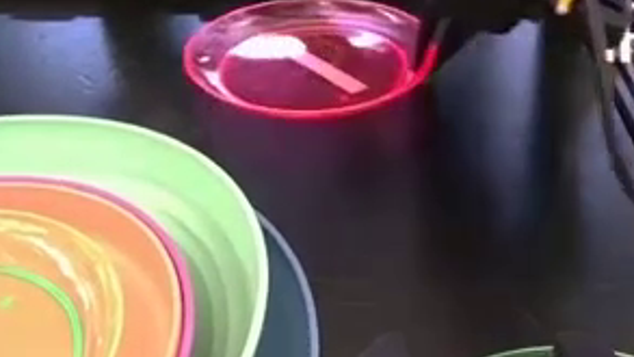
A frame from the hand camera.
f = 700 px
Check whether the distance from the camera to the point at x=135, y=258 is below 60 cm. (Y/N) Y
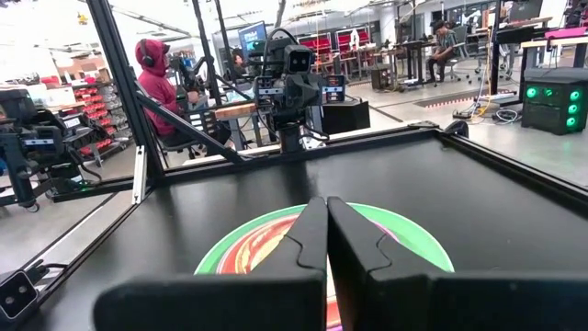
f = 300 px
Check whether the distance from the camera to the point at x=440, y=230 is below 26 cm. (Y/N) N
